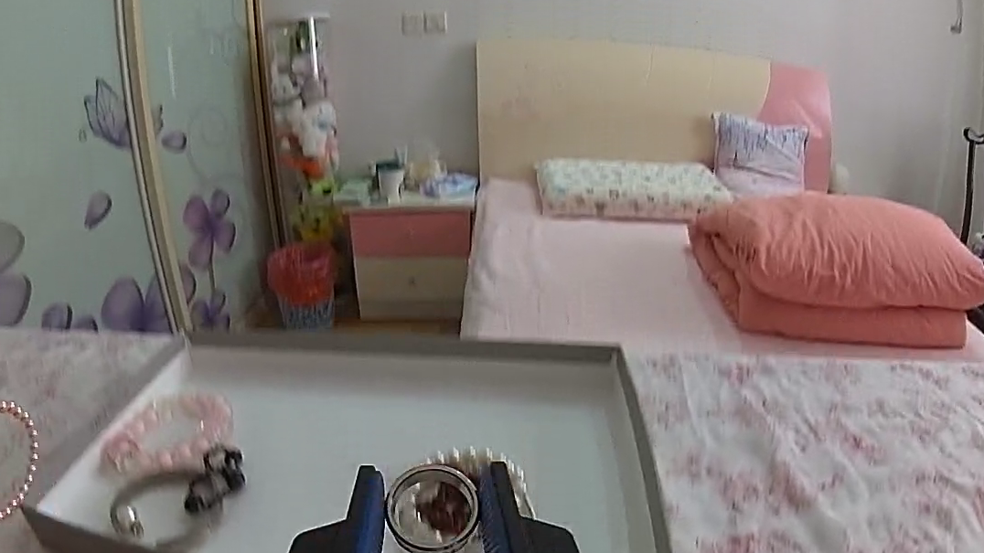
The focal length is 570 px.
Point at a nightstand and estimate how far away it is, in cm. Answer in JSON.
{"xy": [411, 248], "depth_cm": 200.0}
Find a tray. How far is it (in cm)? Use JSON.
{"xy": [330, 404], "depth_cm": 37.3}
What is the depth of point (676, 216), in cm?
165.5
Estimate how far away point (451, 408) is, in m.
0.362
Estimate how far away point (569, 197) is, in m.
1.701
